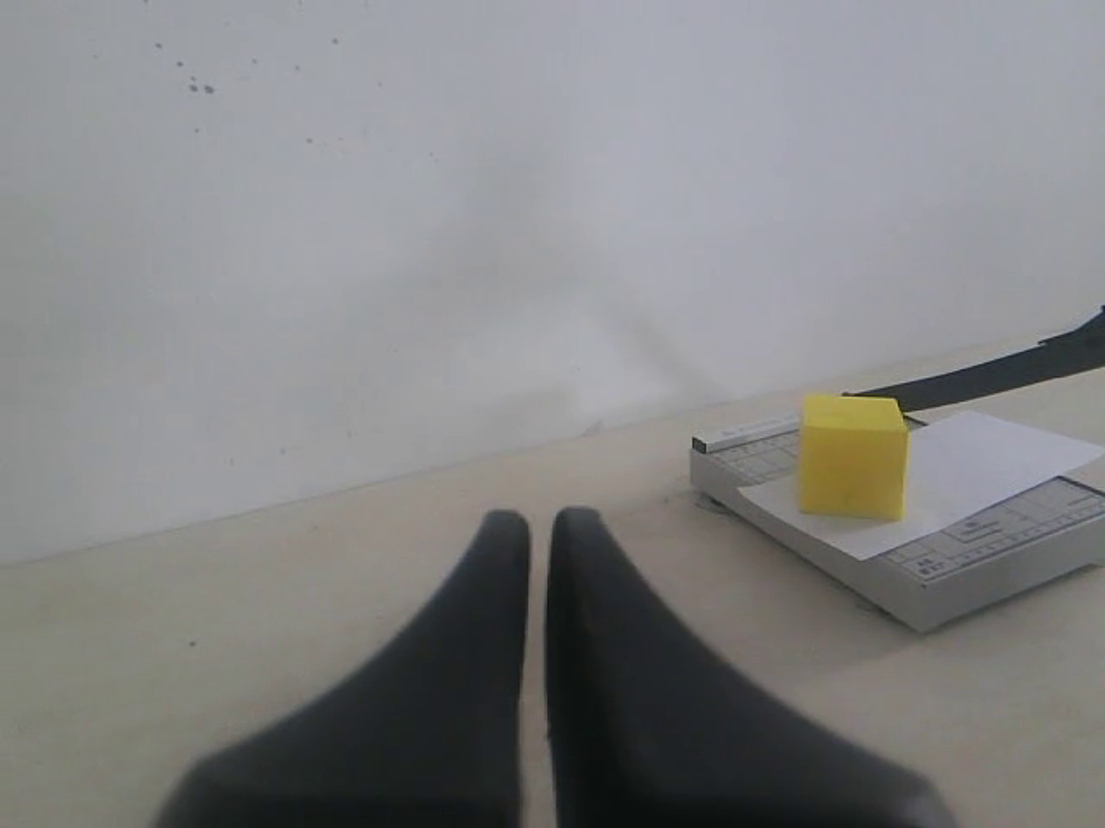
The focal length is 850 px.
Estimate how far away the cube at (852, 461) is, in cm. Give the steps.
Real size ≈ 7.7 cm
Edges: (849, 514), (856, 397)
Size in the image = sqrt((856 - 849)^2 + (514 - 397)^2) = 117 px
Depth = focal length * real size / size in the image = 850 * 7.7 / 117 = 55.9 cm
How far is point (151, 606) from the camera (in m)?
0.583
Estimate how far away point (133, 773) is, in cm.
42.9
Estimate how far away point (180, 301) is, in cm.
62.0
